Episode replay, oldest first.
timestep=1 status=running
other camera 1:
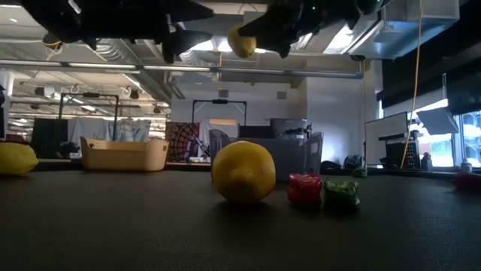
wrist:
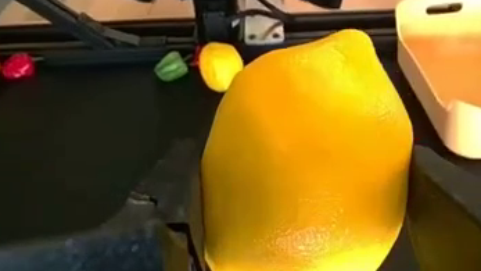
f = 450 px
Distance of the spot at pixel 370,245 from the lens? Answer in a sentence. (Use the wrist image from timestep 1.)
Its depth is about 3.7 inches.
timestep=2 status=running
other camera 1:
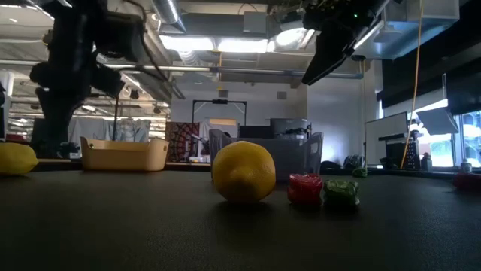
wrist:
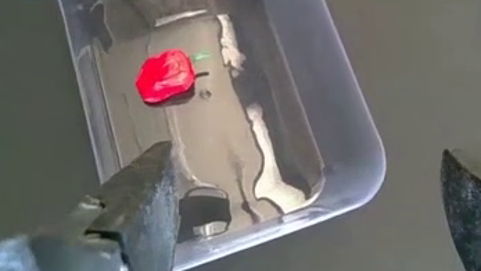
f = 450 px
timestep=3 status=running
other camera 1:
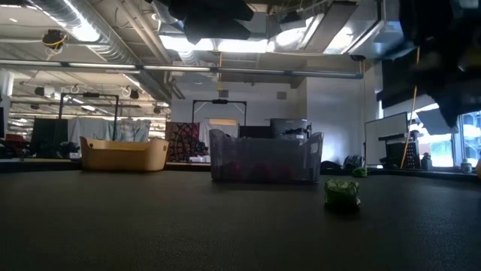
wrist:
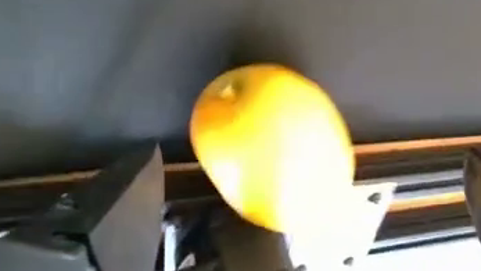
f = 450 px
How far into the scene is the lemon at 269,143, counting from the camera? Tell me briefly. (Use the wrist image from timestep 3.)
About 6.6 inches.
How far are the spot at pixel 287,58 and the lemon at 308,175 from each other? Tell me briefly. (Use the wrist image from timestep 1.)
Close to 1.1 inches.
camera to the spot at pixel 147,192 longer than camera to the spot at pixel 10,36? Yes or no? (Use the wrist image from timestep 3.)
no
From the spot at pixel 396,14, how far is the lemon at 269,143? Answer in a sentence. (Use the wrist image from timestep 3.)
I get 3.5 inches.
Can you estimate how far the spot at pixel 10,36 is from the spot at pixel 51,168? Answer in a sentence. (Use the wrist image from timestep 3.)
They're about 2.6 inches apart.
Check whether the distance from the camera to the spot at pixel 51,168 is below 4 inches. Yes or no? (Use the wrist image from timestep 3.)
no
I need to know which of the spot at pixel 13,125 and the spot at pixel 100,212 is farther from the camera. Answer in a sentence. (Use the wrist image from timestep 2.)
The spot at pixel 13,125 is farther.
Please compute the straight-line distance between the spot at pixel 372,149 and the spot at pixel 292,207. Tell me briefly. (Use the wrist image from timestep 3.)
Close to 3.4 inches.
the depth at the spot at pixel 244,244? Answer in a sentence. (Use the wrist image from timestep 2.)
The depth is 8.6 inches.
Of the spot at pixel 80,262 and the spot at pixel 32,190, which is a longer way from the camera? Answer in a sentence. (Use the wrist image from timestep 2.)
The spot at pixel 32,190, it's more distant.
